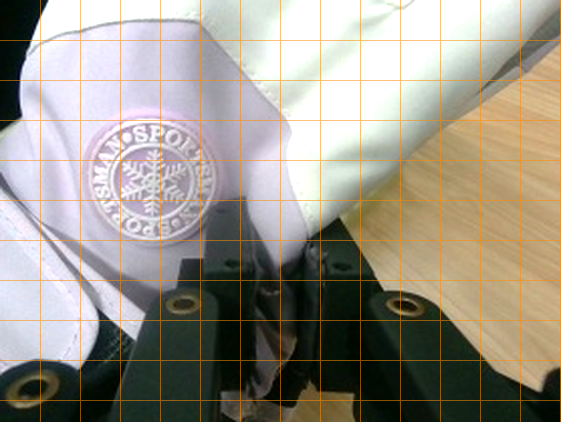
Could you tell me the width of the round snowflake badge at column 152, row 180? My estimate is 26 mm.
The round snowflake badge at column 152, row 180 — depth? Looks like 90 mm.
